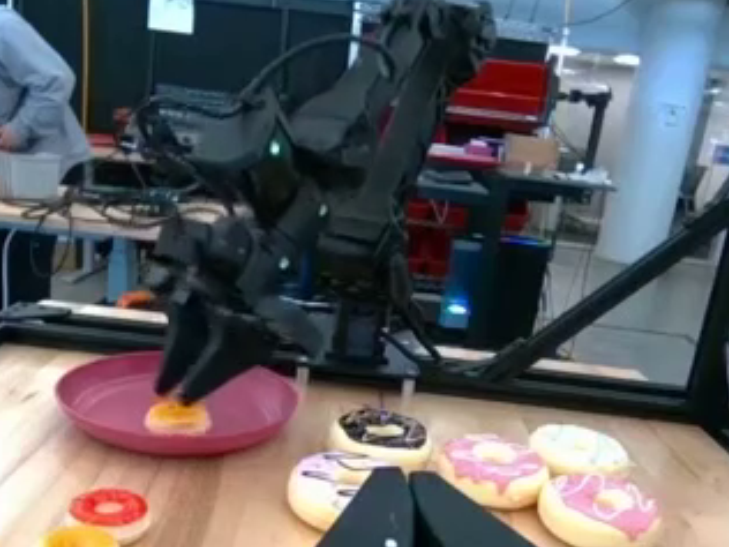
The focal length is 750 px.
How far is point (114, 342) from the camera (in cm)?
77.2
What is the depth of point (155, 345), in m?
0.782
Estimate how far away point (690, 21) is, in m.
4.312
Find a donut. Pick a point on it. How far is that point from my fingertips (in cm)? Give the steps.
Where the fingertips would meet: pixel (410, 512), depth: about 11.0 cm
Donut: pixel (497, 469), depth: about 54.4 cm
Forward = object depth - fingertip depth = 54.4 - 11.0 = 43.4 cm
Right of the fingertips: about 10.4 cm
Down from the fingertips: about 4.5 cm
Distance = sqrt(forward^2 + right^2 + down^2) = sqrt(43.4^2 + 10.4^2 + 4.5^2) = 44.9 cm
